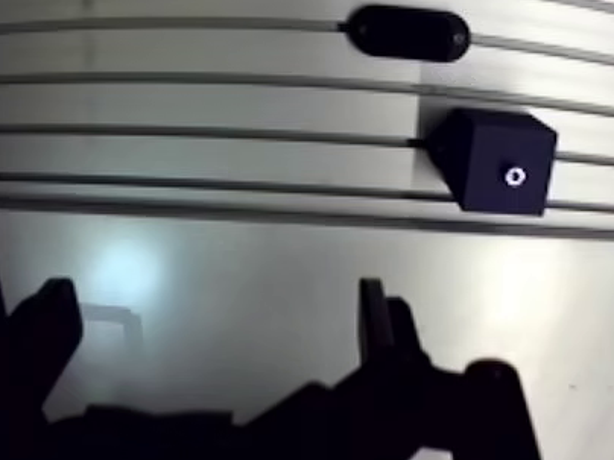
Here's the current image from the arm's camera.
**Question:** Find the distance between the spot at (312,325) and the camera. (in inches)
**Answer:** Measured from the camera, the spot at (312,325) is 23.2 inches away.

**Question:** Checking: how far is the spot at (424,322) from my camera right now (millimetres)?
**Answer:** Looking through the camera, the spot at (424,322) is about 587 millimetres away.

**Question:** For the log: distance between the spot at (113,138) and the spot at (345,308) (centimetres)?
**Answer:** The direct distance between the spot at (113,138) and the spot at (345,308) works out to 28.1 centimetres.

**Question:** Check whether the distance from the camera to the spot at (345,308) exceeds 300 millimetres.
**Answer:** yes

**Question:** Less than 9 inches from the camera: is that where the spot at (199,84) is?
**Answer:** no

